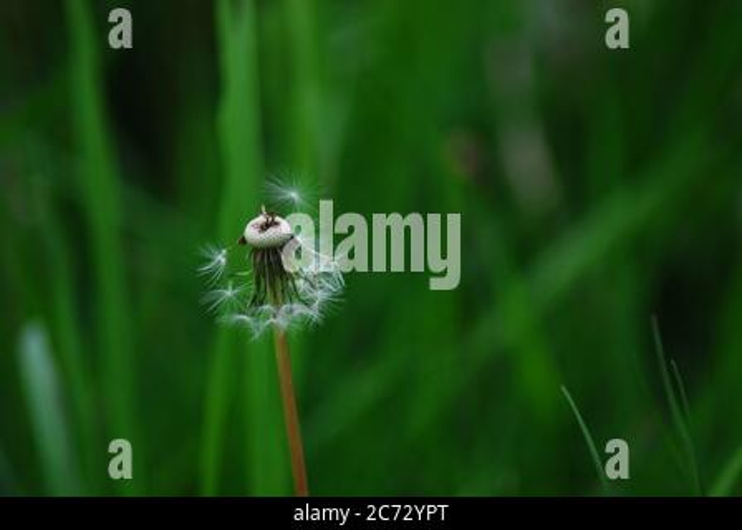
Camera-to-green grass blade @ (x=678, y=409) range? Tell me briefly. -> Somewhere near 417 millimeters.
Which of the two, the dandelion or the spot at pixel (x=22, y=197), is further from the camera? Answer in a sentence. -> The spot at pixel (x=22, y=197) is more distant.
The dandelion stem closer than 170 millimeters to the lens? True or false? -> false
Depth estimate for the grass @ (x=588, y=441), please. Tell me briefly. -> Somewhere near 411 millimeters.
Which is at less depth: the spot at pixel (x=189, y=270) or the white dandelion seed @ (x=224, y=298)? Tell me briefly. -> The white dandelion seed @ (x=224, y=298), by the look of it.
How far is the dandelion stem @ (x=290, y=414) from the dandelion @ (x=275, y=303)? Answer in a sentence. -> It's about 21 millimeters.
